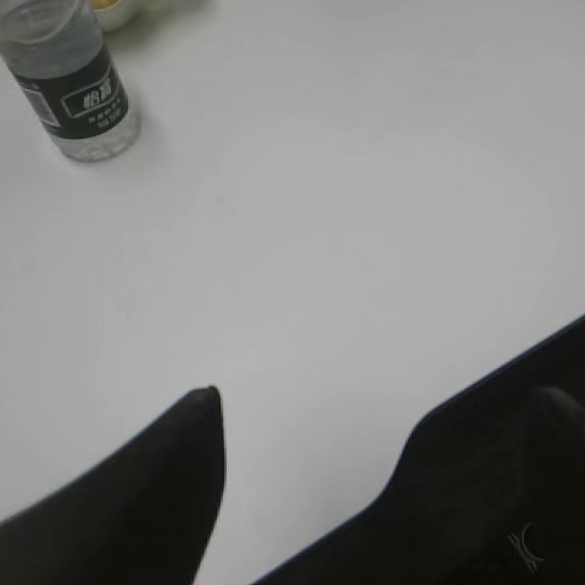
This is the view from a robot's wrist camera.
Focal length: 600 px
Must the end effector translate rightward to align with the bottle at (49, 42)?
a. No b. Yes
a

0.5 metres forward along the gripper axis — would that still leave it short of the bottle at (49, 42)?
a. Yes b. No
b

